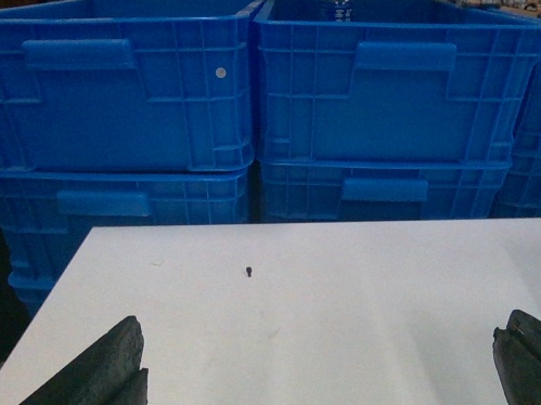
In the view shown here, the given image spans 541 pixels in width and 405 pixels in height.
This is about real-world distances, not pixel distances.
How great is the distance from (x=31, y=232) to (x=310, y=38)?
394 millimetres

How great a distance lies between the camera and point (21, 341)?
35.7 cm

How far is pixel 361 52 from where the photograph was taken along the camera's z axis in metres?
0.45

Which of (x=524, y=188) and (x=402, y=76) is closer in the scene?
(x=402, y=76)

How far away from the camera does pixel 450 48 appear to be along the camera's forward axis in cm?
44.5

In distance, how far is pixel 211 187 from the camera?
0.49 m

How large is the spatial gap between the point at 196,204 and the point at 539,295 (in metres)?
0.36

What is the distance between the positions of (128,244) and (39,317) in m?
0.12

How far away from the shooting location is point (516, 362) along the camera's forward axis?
92 millimetres

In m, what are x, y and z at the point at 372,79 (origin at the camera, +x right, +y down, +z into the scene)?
(0.110, -0.132, 0.475)

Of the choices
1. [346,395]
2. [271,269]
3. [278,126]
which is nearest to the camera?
[346,395]

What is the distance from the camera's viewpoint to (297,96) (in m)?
0.49

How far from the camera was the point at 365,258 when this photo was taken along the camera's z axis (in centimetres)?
44.4

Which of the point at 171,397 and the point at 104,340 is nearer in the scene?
the point at 104,340

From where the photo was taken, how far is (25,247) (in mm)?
550

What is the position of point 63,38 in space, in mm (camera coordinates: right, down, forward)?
(-197, -157, 434)

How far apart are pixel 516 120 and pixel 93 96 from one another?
0.49 meters

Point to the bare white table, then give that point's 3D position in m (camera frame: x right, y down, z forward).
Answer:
[309,278], at (0.038, 0.074, 0.420)
